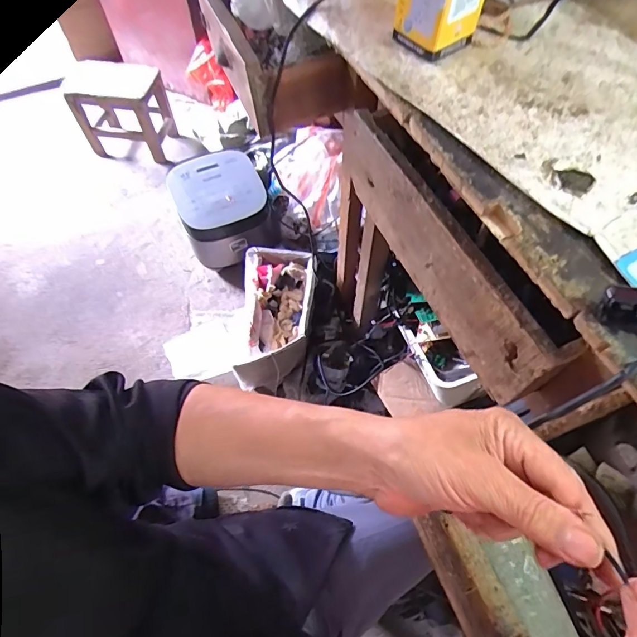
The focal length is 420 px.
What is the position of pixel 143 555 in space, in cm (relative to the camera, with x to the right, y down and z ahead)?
(-13.7, 18.5, 32.8)

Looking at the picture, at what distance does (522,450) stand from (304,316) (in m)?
0.856

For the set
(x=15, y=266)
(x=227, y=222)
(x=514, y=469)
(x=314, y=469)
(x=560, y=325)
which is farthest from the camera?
(x=15, y=266)

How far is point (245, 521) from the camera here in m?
0.555

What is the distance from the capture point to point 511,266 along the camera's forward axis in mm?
491

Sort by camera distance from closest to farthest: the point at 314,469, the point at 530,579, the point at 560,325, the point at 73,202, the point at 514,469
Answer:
the point at 514,469, the point at 314,469, the point at 530,579, the point at 560,325, the point at 73,202

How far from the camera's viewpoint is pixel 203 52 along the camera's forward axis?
127.9cm

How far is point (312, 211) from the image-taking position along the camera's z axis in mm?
1214

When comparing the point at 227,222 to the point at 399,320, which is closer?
the point at 399,320

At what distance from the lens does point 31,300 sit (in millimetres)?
1216

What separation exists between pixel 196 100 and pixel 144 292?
0.788 meters

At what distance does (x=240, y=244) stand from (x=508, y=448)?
1.034 meters

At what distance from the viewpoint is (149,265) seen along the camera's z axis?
1.308m

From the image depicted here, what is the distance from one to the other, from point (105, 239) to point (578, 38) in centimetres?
129.6

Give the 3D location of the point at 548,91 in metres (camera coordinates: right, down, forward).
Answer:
(0.243, -0.240, 0.444)

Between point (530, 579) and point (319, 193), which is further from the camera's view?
point (319, 193)

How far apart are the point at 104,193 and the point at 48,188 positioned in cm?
18.5

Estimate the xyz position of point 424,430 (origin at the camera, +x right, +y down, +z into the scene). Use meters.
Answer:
(0.063, 0.067, 0.249)

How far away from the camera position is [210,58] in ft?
4.115

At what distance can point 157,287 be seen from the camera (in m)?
1.269

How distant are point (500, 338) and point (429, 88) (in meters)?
0.276

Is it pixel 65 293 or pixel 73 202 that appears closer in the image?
pixel 65 293

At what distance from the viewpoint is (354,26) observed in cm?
50.4
